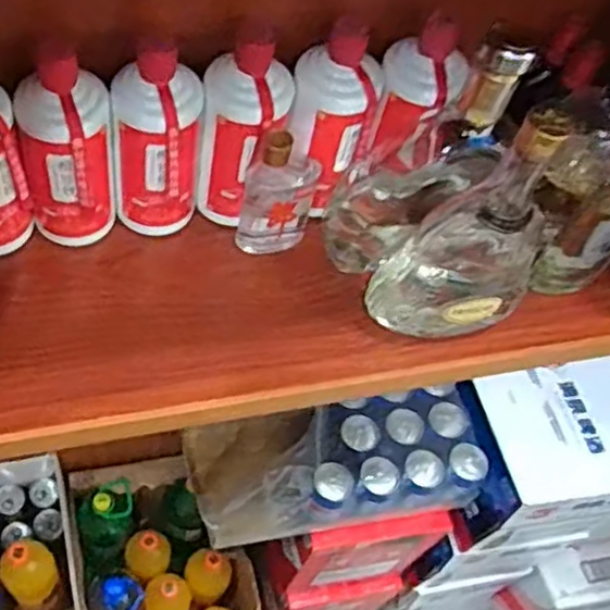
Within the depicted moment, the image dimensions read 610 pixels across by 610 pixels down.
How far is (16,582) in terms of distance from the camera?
1051mm

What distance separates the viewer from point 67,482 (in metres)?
1.232

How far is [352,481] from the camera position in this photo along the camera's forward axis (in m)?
0.980

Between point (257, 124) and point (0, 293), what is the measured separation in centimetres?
26.8

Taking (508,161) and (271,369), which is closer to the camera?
(508,161)

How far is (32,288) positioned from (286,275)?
0.235 m

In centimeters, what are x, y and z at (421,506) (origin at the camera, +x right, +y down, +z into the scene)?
(16.1, 28.6, 105.4)

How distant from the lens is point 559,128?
0.519 meters

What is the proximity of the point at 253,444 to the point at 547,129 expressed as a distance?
677 mm

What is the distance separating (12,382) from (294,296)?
264 millimetres

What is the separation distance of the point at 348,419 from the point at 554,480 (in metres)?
0.285

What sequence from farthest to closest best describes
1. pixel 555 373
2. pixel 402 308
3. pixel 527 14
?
pixel 555 373 → pixel 527 14 → pixel 402 308

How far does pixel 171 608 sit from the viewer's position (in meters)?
1.248

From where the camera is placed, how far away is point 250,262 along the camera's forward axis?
70.0 cm

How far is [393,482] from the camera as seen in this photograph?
100.2cm

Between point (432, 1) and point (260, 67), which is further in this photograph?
point (432, 1)

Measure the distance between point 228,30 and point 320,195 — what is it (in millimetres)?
169

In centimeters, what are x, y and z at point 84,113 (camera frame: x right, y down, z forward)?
(-17.2, -14.8, 56.0)

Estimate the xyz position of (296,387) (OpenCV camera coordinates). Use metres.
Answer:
(-0.009, 0.072, 0.635)

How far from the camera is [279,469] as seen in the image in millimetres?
960

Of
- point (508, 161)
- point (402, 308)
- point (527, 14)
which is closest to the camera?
point (508, 161)

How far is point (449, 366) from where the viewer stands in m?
0.687

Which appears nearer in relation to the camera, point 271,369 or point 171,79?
point 171,79
